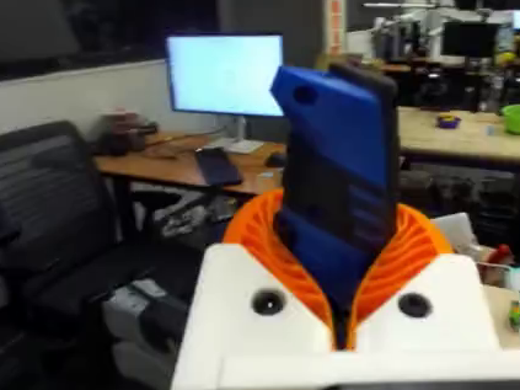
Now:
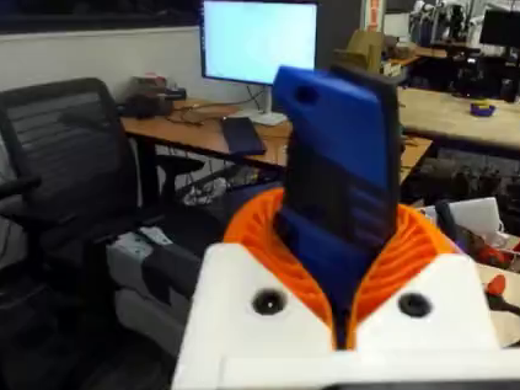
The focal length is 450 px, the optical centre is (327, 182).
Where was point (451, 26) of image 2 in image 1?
[412, 41]
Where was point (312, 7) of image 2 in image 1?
[277, 38]
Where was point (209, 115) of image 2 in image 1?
[183, 147]
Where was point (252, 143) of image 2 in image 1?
[228, 173]
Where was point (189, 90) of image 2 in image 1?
[161, 124]
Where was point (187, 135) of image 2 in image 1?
[162, 170]
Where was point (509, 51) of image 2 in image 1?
[469, 60]
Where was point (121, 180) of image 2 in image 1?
[98, 220]
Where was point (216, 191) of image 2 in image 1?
[196, 219]
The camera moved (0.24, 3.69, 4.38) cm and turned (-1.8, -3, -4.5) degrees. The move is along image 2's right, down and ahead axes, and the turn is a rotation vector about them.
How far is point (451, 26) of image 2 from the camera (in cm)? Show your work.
Match in image 1: (412, 41)
Lens distortion: small
With the camera's turn undone = (412, 41) rotated by (1.8, 3, 4.5) degrees = (449, 32)
Shift in y = 32 - 26 = 6 px, too small to triangulate
Depth by eye ≈ 411.8 cm
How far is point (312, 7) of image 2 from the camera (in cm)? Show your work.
Match in image 1: (277, 38)
Lens distortion: small
With the camera's turn undone = (277, 38) rotated by (1.8, 3, 4.5) degrees = (312, 20)
Shift in y = 20 - 7 = 13 px
Pixels from centre = 20 - 182 = -162 px
Depth = (focal length * move down - pixels from centre * move ahead) / shift = (450 * 3.69 - (-162) * 4.38) / 13 = (1660.5 - (-709.56)) / 13 = 2370.06 / 13 = 182.3 cm
